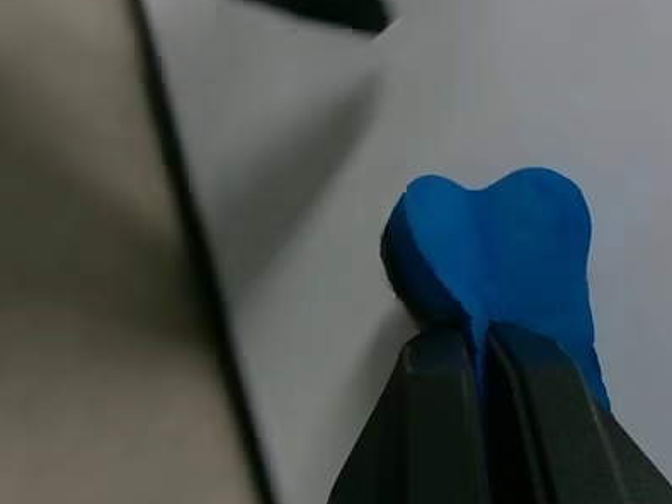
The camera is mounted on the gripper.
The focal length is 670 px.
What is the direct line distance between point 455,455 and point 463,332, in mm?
about 32 millimetres

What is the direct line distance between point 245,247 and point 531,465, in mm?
about 88 millimetres

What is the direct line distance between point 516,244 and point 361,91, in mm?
about 52 millimetres

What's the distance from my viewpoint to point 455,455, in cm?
about 6.5 centimetres

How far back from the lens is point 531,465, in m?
about 0.064 metres

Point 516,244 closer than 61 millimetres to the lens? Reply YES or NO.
NO

